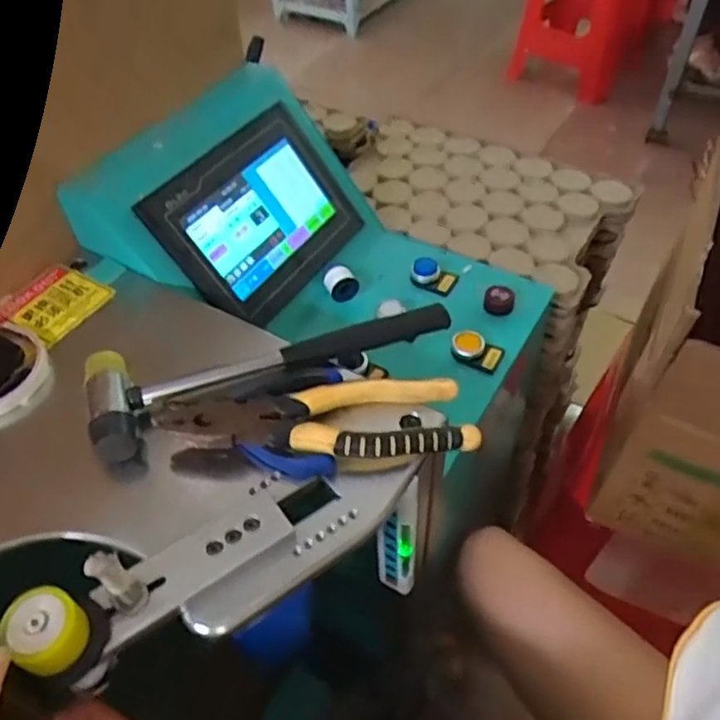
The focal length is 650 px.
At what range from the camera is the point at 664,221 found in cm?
158.0

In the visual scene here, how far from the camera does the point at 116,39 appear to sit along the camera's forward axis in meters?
0.582

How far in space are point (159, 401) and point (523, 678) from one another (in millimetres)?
417

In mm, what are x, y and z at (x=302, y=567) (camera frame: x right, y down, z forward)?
(-33, 121, 377)

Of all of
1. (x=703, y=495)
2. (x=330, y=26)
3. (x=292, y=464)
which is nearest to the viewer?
(x=292, y=464)

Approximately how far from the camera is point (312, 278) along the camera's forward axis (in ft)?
2.060

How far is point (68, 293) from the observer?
52.9 cm

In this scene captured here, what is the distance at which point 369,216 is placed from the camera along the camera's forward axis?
699 millimetres

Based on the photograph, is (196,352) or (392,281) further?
(392,281)

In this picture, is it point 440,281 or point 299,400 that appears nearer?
point 299,400

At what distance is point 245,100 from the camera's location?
619mm

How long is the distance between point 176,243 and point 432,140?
1.446 ft

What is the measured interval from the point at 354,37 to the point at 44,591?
2664 millimetres

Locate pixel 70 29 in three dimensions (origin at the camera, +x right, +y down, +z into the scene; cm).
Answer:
(-25.4, -29.0, 56.9)

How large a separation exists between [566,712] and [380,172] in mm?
617

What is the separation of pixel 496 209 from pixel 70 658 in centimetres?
61.4

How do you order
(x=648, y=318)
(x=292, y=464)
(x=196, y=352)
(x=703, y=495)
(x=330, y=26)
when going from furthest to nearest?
(x=330, y=26)
(x=648, y=318)
(x=703, y=495)
(x=196, y=352)
(x=292, y=464)

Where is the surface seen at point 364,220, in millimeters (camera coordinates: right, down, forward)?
(5, -149, 692)

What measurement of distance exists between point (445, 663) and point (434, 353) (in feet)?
2.142

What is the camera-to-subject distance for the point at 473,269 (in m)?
0.665

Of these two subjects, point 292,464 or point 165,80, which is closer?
point 292,464

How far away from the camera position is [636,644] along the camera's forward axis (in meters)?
0.578

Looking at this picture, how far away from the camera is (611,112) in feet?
8.343
